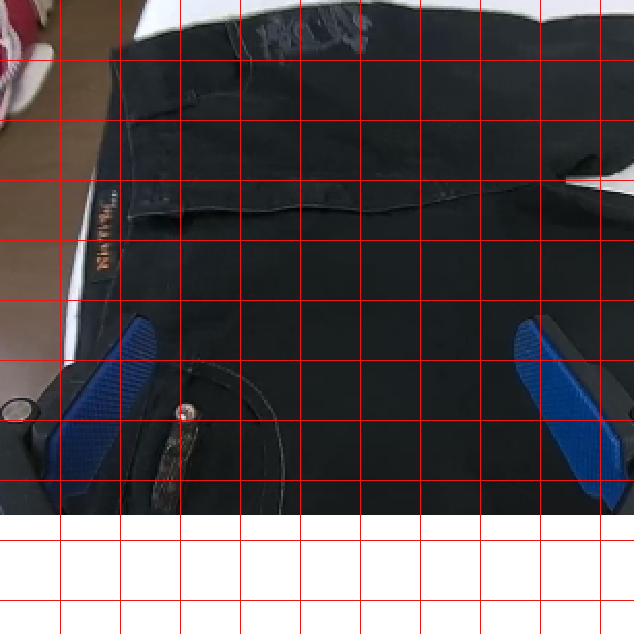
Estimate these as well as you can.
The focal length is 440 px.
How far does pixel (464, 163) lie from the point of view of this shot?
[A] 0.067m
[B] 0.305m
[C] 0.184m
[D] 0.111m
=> B
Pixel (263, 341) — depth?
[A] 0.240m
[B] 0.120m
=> A
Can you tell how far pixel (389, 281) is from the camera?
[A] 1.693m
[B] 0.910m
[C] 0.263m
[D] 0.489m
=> C
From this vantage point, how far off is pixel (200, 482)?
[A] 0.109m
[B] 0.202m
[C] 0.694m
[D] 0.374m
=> B
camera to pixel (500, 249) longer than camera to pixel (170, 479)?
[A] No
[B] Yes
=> B
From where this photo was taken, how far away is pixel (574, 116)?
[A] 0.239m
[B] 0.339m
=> B
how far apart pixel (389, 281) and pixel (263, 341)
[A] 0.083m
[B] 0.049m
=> A
